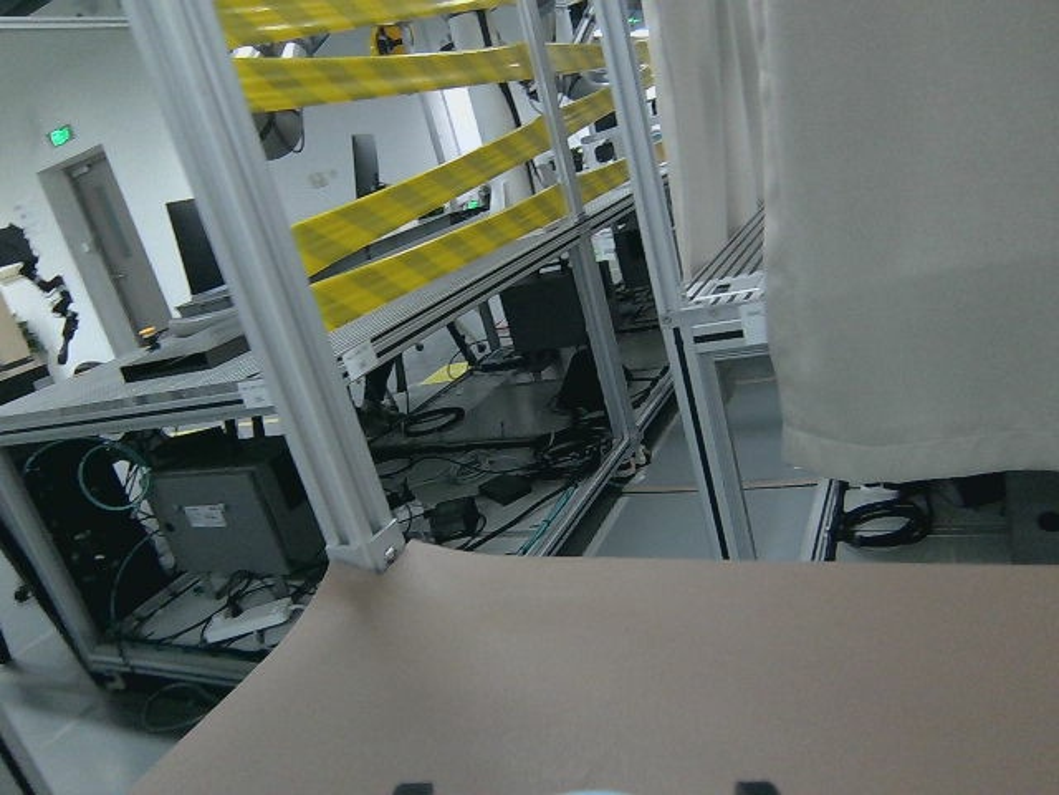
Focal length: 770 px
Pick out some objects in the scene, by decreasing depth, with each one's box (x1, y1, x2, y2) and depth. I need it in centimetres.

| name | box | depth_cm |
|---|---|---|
| metal frame | [0, 449, 99, 661] | 192.5 |
| yellow striped tape | [293, 89, 612, 275] | 182.0 |
| metal frame | [0, 189, 632, 444] | 148.5 |
| yellow striped tape | [311, 186, 566, 330] | 143.7 |
| white curtain | [645, 0, 763, 275] | 127.4 |
| metal frame | [596, 0, 755, 558] | 100.4 |
| white curtain | [760, 0, 1059, 482] | 80.7 |
| metal frame | [126, 0, 404, 571] | 38.1 |

